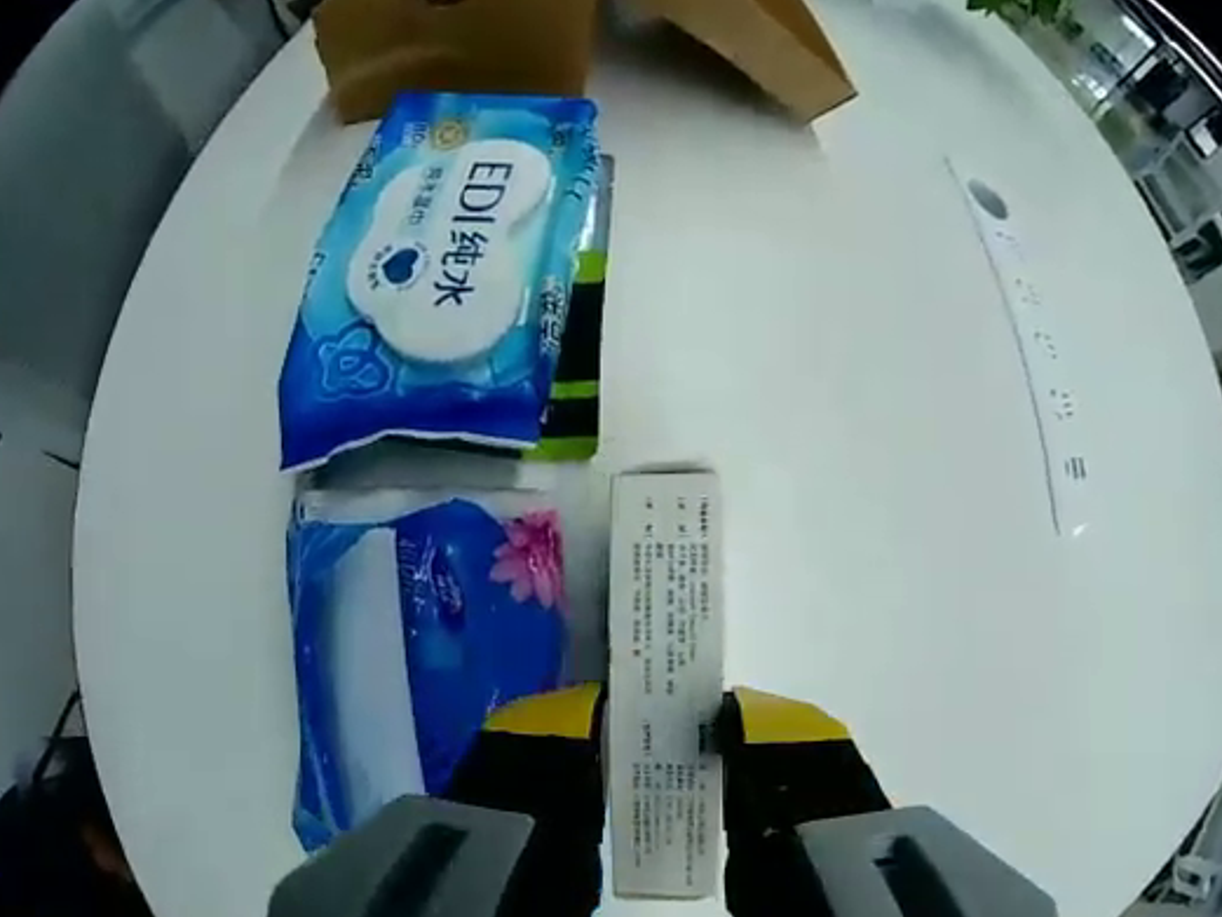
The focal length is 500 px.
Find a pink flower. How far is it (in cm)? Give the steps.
Location: (528, 559)
Endpoints: (526, 514), (526, 599)
Apparent size = 599 − 514 = 85 px
Actual size ≈ 2.3 cm
Depth = focal length × actual size / apparent size = 500 × 2.3 / 85 = 13.5 cm
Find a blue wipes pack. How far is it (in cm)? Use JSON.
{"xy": [439, 277], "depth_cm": 15.5}
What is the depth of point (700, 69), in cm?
26.3
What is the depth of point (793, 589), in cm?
18.6
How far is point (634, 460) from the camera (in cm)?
18.7
